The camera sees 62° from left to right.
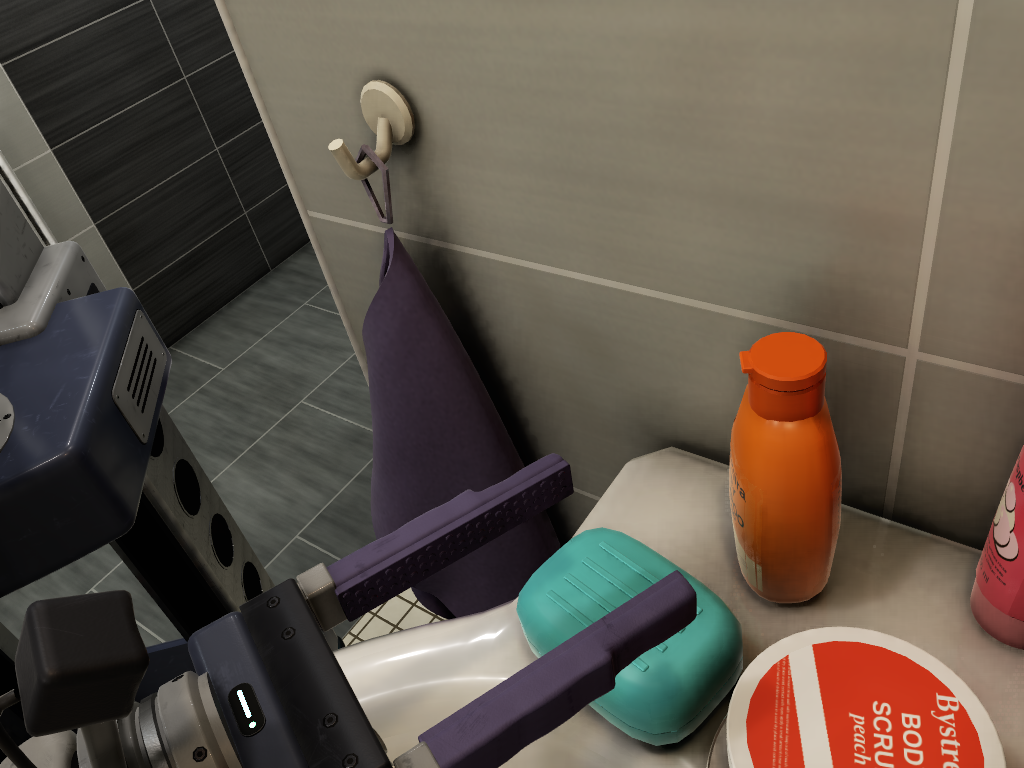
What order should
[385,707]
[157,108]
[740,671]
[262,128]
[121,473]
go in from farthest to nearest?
[262,128] → [157,108] → [121,473] → [385,707] → [740,671]

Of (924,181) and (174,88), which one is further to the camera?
(174,88)

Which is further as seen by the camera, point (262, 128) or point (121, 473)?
point (262, 128)

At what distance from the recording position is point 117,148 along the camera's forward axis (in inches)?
82.53

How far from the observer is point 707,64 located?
1.160 feet

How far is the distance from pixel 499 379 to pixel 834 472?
277mm

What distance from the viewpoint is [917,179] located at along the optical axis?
333 mm

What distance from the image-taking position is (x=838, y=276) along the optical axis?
1.252ft

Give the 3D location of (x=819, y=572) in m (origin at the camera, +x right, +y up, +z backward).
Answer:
(0.143, -0.087, -0.395)

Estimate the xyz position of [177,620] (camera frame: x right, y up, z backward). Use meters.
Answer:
(-0.396, -0.280, -1.008)

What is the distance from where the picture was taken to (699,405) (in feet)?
1.608

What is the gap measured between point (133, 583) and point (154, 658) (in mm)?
529

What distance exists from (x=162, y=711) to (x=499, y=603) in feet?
1.410

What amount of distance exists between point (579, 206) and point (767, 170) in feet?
0.355

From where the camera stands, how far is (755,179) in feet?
1.230

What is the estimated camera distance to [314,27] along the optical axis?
0.477m

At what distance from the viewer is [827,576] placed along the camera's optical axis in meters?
0.407

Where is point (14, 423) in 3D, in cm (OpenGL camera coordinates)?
(-35.7, -2.8, -61.0)

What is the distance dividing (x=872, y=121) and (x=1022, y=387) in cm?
13.4

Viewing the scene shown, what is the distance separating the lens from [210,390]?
7.139 feet

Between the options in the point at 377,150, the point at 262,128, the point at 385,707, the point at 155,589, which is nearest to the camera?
the point at 385,707

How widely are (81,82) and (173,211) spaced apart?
384 millimetres

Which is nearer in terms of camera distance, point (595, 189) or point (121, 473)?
point (595, 189)
